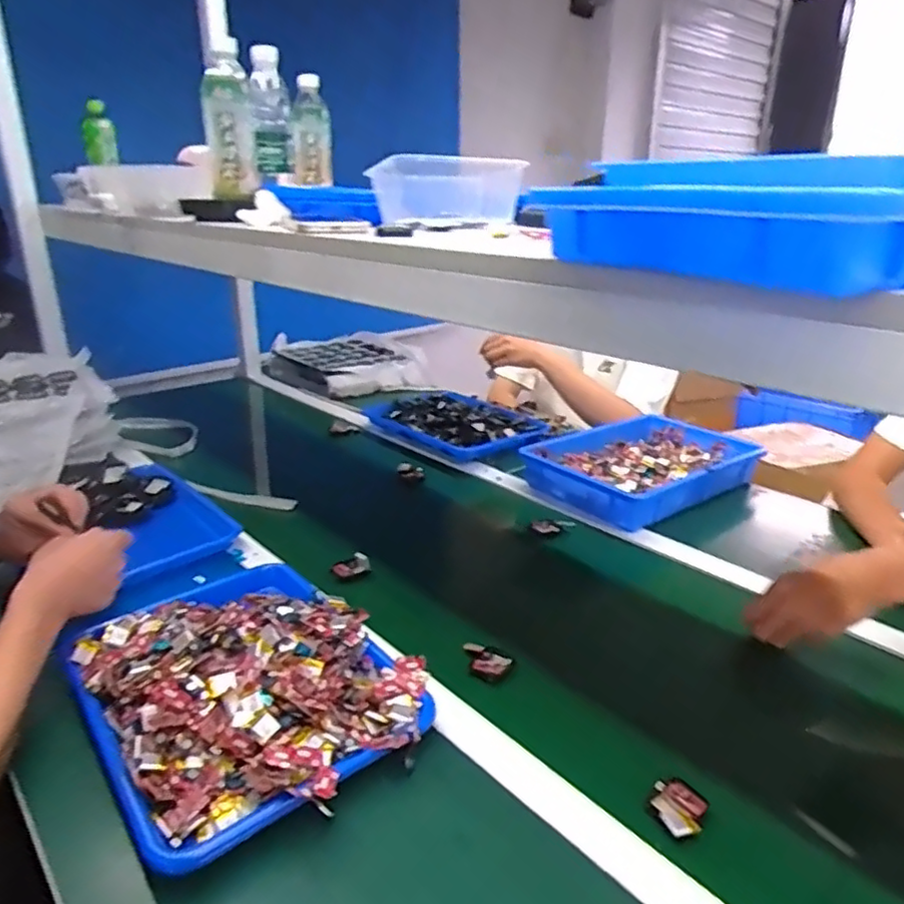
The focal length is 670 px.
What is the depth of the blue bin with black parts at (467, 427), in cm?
129.5
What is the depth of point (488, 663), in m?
0.69
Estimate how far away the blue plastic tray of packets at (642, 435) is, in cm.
113.0
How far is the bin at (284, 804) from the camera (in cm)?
62.3
